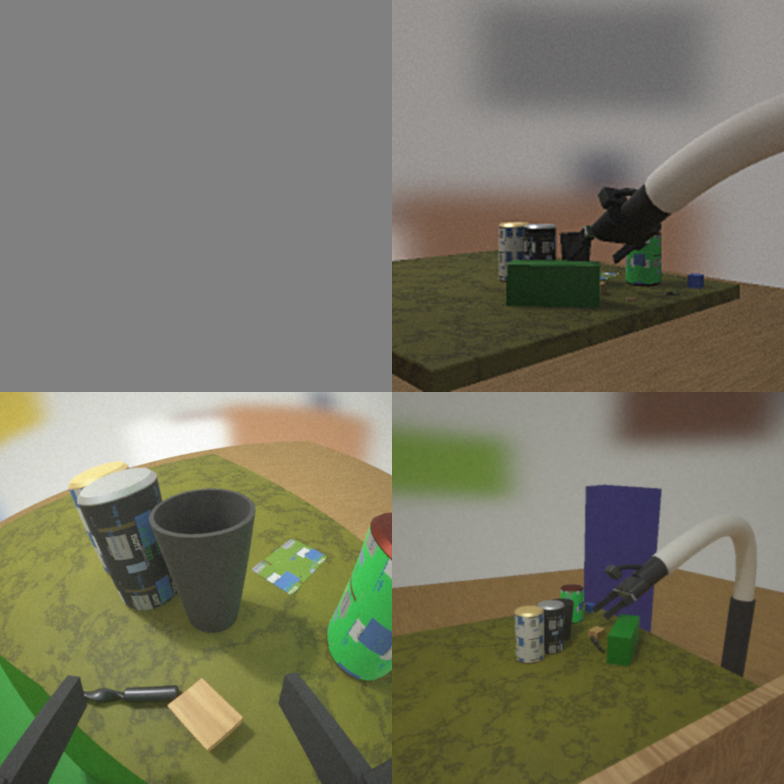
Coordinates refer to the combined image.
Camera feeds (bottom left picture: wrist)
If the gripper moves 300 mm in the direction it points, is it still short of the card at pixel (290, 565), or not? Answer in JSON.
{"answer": false}
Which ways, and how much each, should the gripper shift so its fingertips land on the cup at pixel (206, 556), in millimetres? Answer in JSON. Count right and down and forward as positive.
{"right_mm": 14, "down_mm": -58, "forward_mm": 44}
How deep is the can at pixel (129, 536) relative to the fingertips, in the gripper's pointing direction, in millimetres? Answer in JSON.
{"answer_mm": 84}
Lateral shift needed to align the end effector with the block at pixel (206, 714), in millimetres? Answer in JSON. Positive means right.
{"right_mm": 15}
